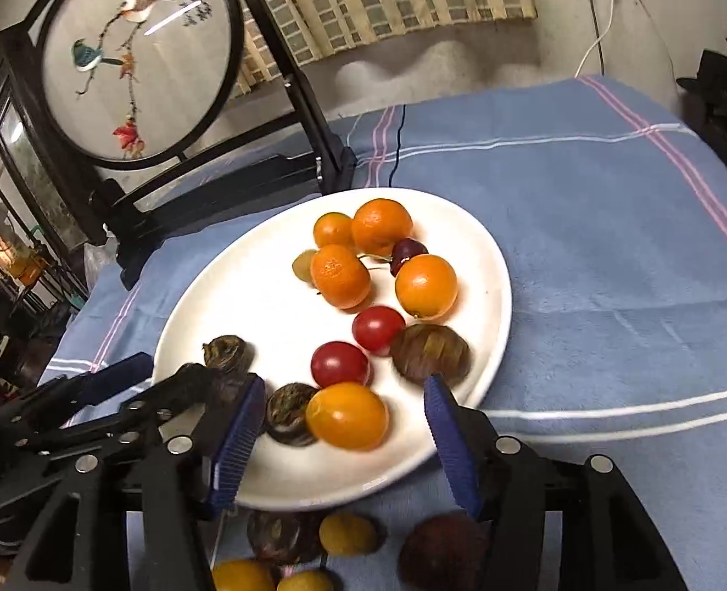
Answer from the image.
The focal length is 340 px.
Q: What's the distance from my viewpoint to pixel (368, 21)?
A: 25.3 inches
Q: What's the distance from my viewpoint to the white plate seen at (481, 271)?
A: 7.7 inches
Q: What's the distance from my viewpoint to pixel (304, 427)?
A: 6.4 inches
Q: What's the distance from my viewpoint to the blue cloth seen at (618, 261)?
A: 7.4 inches
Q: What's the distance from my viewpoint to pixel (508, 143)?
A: 12.8 inches
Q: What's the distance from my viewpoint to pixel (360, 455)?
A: 6.2 inches
